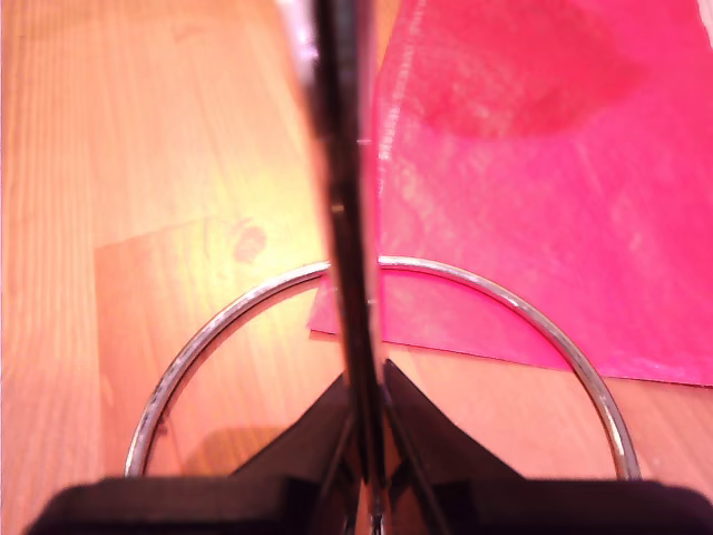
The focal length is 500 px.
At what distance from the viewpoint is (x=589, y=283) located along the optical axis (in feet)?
0.549

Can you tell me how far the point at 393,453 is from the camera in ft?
0.333

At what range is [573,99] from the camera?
0.724 ft

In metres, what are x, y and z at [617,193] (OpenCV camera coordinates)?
(0.094, -0.029, 0.188)

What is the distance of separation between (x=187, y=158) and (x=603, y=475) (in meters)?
0.191

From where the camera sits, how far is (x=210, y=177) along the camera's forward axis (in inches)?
8.24

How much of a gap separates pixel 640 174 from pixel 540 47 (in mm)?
91

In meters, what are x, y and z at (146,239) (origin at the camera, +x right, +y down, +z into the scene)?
(-0.082, -0.012, 0.191)

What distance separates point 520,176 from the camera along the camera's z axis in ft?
0.646

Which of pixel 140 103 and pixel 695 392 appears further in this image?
pixel 140 103

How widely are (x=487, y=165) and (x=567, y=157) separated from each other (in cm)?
3.1

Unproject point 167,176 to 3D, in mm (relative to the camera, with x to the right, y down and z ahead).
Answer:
(-82, -39, 211)

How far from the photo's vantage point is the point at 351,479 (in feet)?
0.340

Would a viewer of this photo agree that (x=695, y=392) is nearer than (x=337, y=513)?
No

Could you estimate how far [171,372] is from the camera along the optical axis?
157 millimetres

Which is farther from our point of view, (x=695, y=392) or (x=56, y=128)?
(x=56, y=128)

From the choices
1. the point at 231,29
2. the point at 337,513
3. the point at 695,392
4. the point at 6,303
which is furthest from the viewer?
the point at 231,29

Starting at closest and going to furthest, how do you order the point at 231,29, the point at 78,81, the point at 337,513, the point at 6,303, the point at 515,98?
the point at 337,513
the point at 6,303
the point at 515,98
the point at 78,81
the point at 231,29

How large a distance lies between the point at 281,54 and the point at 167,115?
0.069 m

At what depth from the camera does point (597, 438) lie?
0.459 feet

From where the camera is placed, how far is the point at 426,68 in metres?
0.243

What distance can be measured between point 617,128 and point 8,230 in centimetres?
24.6

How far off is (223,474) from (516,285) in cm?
10.7
